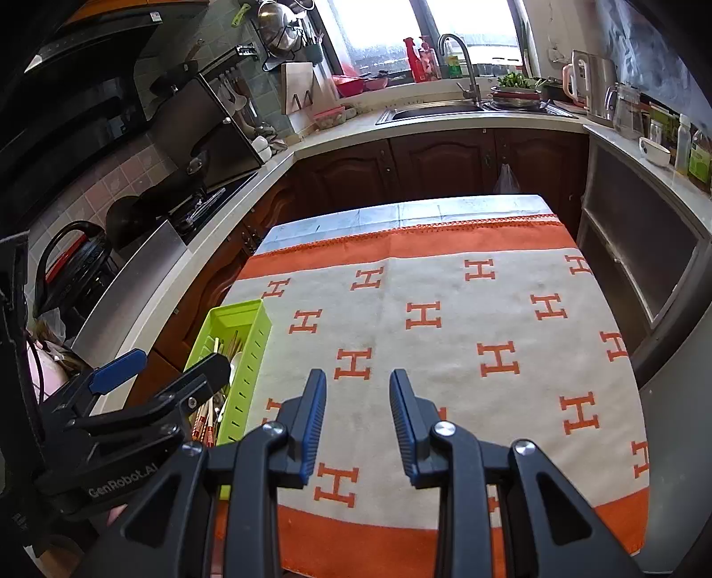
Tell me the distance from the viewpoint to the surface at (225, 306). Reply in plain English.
The distance from the camera to the surface at (225, 306) is 41.6 cm.

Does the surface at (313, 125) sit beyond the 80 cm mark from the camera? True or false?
true

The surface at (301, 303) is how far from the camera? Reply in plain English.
Measured from the camera, the surface at (301, 303) is 43.4 cm away.

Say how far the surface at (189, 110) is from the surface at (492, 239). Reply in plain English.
distance from the surface at (189, 110) to the surface at (492, 239) is roughly 102.0 cm

